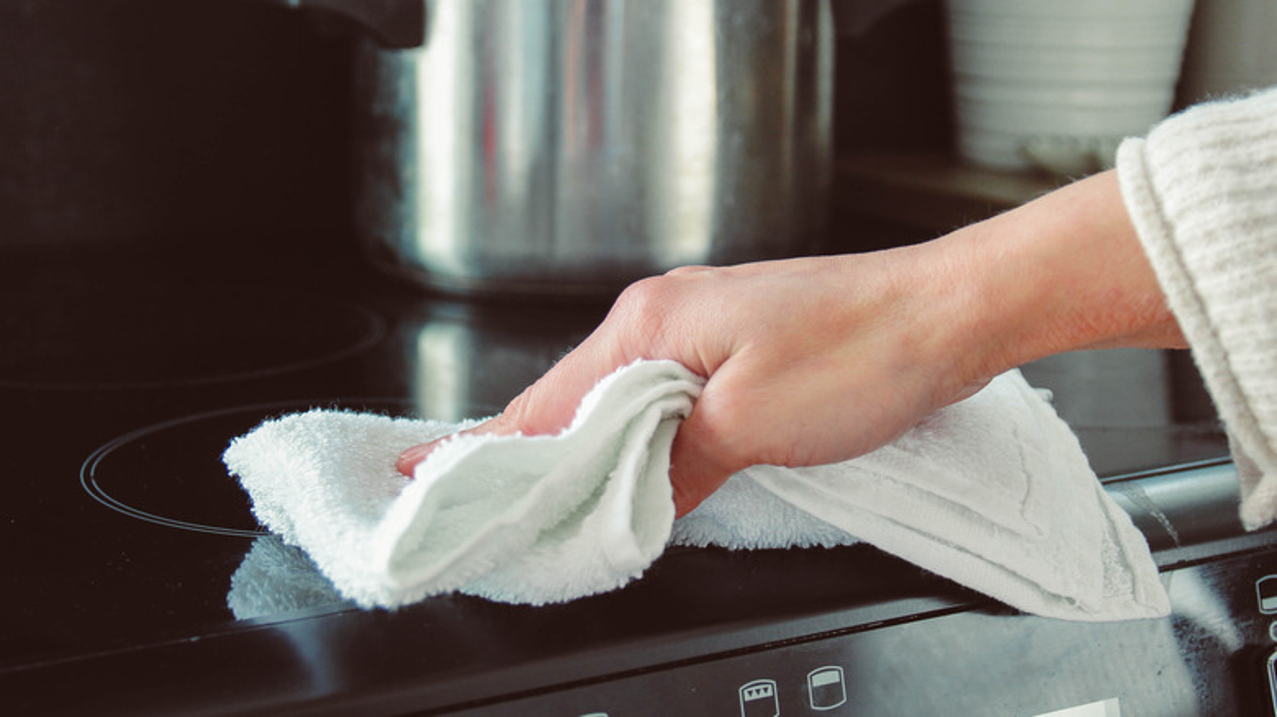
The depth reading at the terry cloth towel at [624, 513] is 56.6 centimeters.
